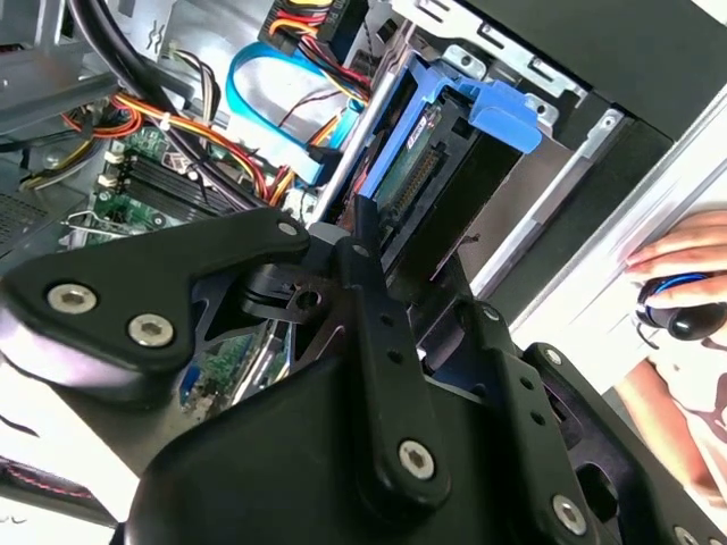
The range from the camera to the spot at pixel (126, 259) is 8 centimetres.
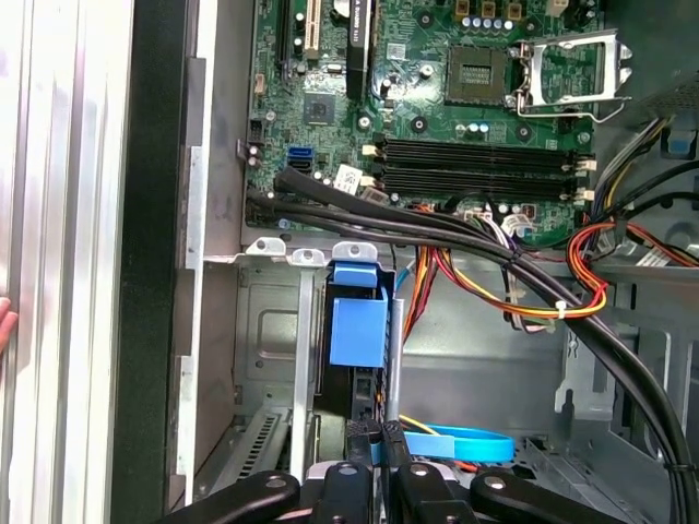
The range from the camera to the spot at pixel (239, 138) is 29 centimetres.
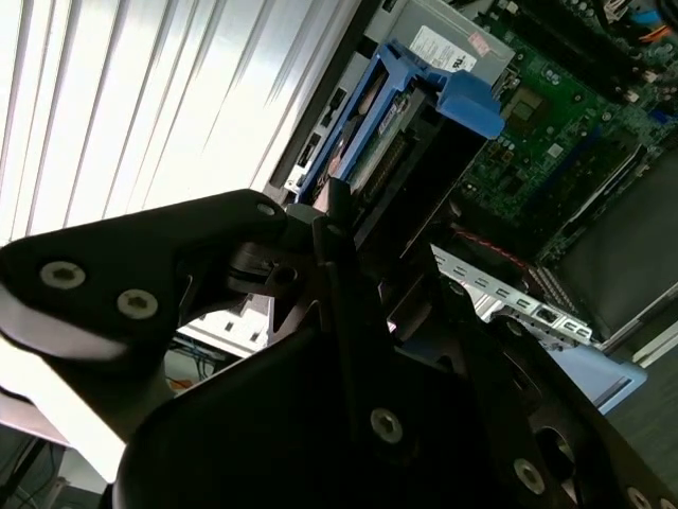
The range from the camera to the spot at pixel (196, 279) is 10 centimetres.
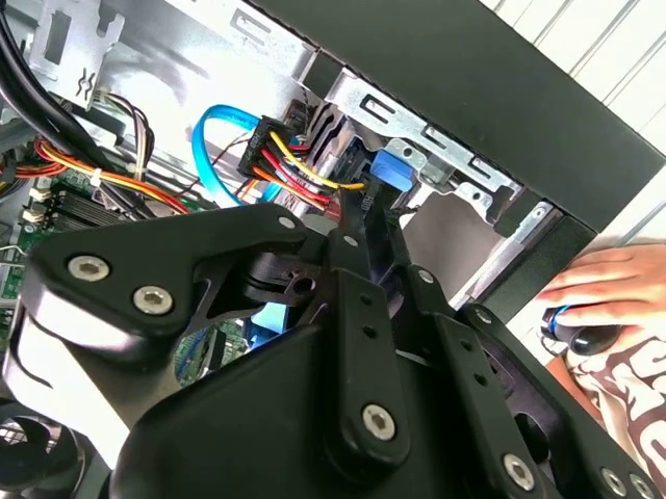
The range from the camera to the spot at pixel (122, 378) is 7 centimetres.
